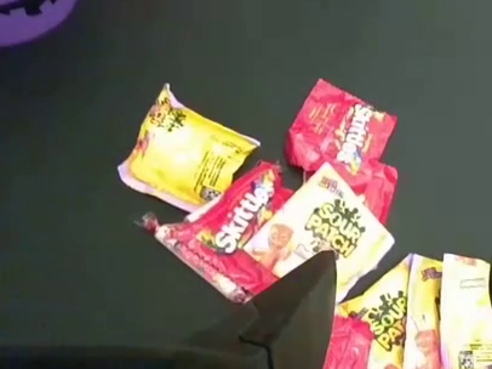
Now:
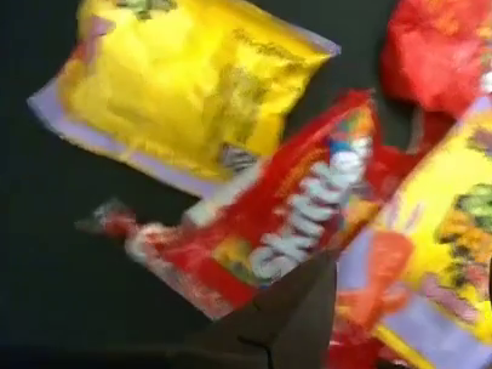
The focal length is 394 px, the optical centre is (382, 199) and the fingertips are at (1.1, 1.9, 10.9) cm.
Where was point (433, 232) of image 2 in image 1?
[303, 225]
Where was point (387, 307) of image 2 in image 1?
[280, 259]
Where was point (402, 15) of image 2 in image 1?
[296, 125]
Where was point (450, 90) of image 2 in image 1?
[319, 160]
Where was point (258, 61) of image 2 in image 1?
[221, 149]
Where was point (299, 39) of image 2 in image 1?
[241, 139]
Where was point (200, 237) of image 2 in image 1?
[191, 228]
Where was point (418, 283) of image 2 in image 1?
[295, 249]
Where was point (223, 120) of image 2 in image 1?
[204, 176]
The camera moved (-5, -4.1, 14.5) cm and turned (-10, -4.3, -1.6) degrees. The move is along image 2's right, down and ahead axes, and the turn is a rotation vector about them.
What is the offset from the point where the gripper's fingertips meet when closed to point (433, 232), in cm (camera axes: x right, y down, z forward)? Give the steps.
In image 1: (303, 225)
Lens distortion: small
With the camera's turn undone = (303, 225) rotated by (10, 4.3, 1.6) degrees = (333, 154)
Parallax in x = 333 - 433 = -100 px
Pixels from centre = 333 - 382 = -49 px
Depth = (focal length * move right - pixels from centre * move ahead) / parallax = (394 * (-5) - (-49) * 14.5) / (-100) = (-1970 - (-710.5)) / (-100) = -1259.5 / (-100) = 12.6 cm
Right of the camera = (x - centre x) * depth / focal length = (433 - 382) * 12.6 / 394 = 1.6 cm
Down from the camera = (y - centre y) * depth / focal length = (232 - 199) * 12.6 / 394 = 1.1 cm
From the fingertips = (right, down, depth) - fingertips = (1.6, 1.1, 12.6) - (1.1, 1.9, 10.9) = (0.5, -0.8, 1.7) cm
Between the fingers? no
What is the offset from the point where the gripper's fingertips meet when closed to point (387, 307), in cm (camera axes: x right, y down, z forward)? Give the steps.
In image 1: (280, 259)
Lens distortion: small
With the camera's turn undone = (280, 259) rotated by (10, 4.3, 1.6) degrees = (311, 187)
Parallax in y = 187 - 307 = -120 px
Pixels from centre = 187 - 199 = -12 px
Depth = (focal length * move down - pixels from centre * move ahead) / parallax = (394 * (-4.1) - (-12) * 14.5) / (-120) = (-1615.4 - (-174)) / (-120) = -1441.4 / (-120) = 12.0 cm
Right of the camera = (x - centre x) * depth / focal length = (387 - 382) * 12.0 / 394 = 0.2 cm
Down from the camera = (y - centre y) * depth / focal length = (307 - 199) * 12.0 / 394 = 3.3 cm
From the fingertips = (right, down, depth) - fingertips = (0.2, 3.3, 12.0) - (1.1, 1.9, 10.9) = (-0.9, 1.4, 1.1) cm
Between the fingers? maybe
